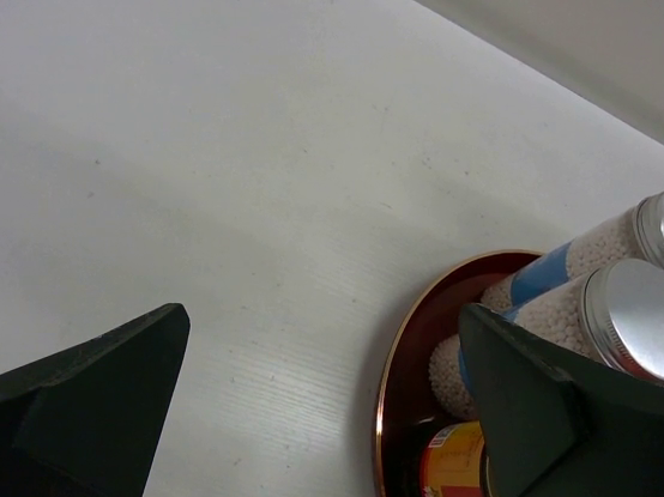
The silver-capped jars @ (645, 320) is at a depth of 0.198 m.
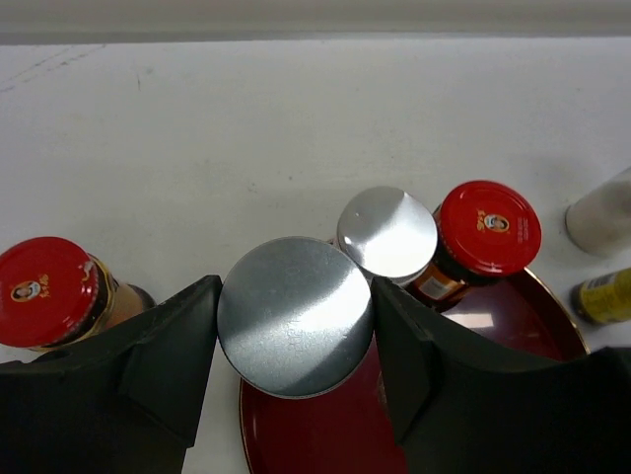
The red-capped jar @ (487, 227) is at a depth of 0.243 m.
